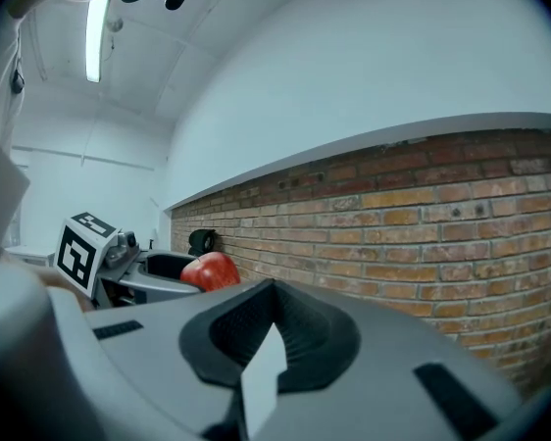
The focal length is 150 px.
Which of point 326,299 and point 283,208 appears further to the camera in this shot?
point 283,208

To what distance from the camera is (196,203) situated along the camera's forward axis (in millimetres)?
1334

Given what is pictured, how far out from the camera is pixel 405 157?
0.347 m

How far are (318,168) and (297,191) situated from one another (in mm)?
130

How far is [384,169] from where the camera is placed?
0.393 metres

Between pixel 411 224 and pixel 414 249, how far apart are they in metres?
0.074

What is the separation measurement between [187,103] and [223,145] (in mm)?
1943

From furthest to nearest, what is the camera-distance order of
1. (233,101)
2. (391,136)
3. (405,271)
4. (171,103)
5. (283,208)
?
(171,103) → (233,101) → (283,208) → (405,271) → (391,136)

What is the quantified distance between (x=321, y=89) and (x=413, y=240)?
57.6 cm

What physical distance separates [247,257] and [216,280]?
0.655 meters

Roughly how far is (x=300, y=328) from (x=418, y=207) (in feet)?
1.595

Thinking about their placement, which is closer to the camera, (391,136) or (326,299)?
(326,299)

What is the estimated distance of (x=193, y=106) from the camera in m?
1.414

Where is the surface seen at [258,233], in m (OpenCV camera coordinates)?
(-0.088, 0.069, 0.761)

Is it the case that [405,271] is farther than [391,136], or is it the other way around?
[405,271]

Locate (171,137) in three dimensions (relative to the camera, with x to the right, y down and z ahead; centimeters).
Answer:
(-184.0, -140.8, 206.7)

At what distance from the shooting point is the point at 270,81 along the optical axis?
552 mm

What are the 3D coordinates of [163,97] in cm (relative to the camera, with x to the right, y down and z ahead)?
(-168.7, -177.0, 146.7)

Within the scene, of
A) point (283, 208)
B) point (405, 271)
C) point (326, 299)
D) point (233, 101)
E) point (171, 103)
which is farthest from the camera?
point (171, 103)

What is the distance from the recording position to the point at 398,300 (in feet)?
1.151

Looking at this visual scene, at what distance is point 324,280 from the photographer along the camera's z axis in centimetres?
52.4

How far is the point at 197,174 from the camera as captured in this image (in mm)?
1006

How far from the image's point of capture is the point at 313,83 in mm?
408
